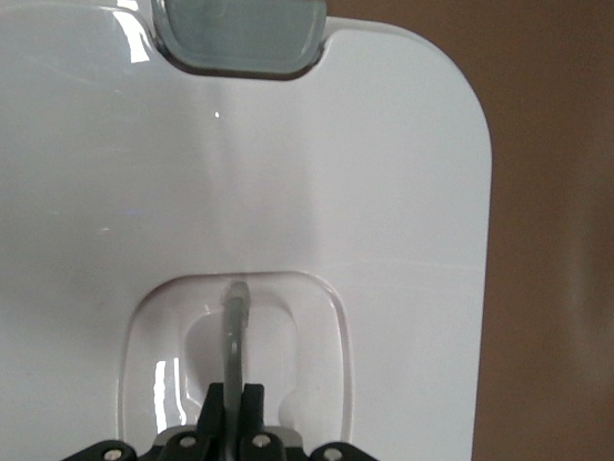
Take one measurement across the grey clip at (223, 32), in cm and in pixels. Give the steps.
True size ≈ 5.8 cm
Edge pixels: (153, 27), (322, 40)
Size in pixels = √((322 - 153)² + (40 - 27)²) = 169 px
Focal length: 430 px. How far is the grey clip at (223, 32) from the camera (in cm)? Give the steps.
Depth = focal length × true size / size in pixels = 430 × 5.8 / 169 = 14.8 cm
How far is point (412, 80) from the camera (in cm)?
17.2
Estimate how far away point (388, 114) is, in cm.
17.3
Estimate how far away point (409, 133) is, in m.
0.18
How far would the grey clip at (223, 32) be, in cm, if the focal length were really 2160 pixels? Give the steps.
Depth = focal length × true size / size in pixels = 2160 × 5.8 / 169 = 74.1 cm
